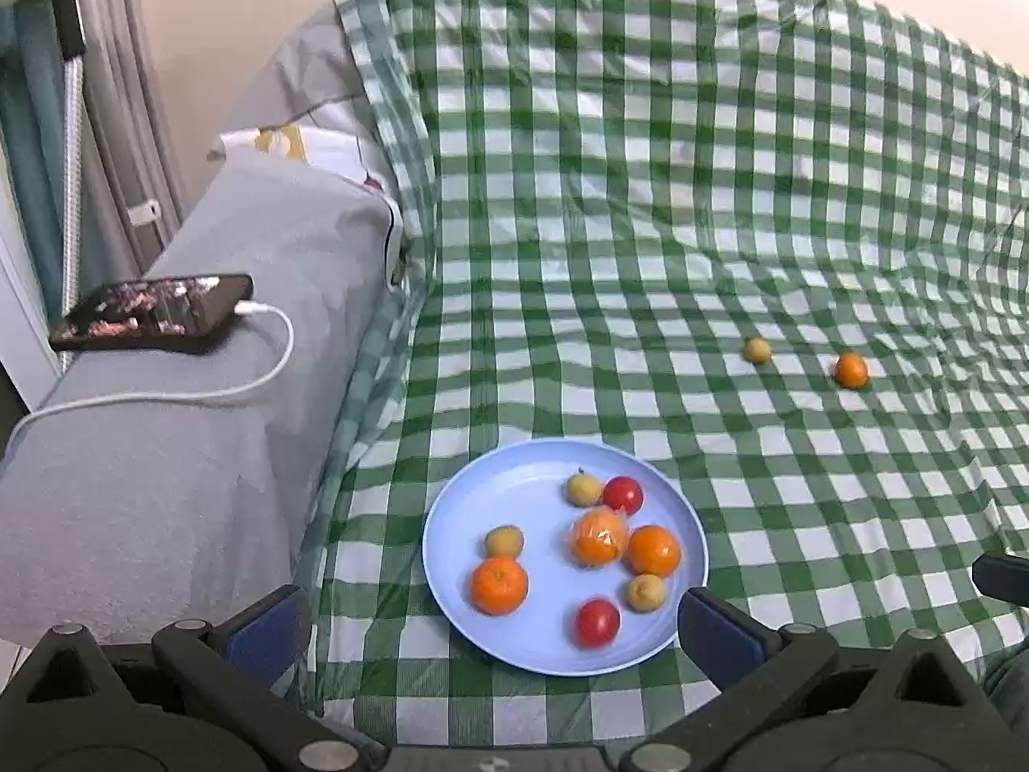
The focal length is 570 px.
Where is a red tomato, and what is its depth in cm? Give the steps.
Position in the image: (596, 618)
Endpoints: (597, 598), (597, 647)
Apparent size = 647 - 598 = 49 px
Physical size ≈ 3.2 cm
Depth = focal length × physical size / apparent size = 570 × 3.2 / 49 = 37.2 cm
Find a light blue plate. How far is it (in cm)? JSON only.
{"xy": [515, 484], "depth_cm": 43.8}
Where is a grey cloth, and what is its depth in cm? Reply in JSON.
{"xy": [131, 518], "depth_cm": 24.3}
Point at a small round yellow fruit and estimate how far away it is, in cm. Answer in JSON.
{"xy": [503, 542], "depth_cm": 38.1}
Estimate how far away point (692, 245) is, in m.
0.67
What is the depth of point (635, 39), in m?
0.55
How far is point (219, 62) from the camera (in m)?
0.71
